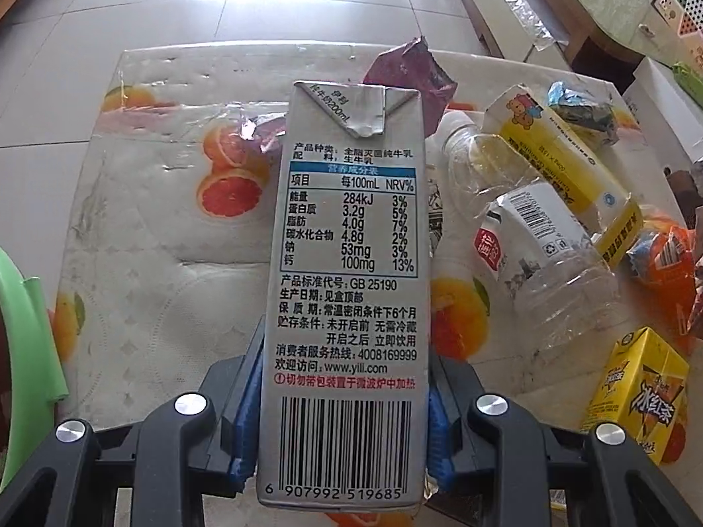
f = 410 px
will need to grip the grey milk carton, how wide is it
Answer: 0.037 m
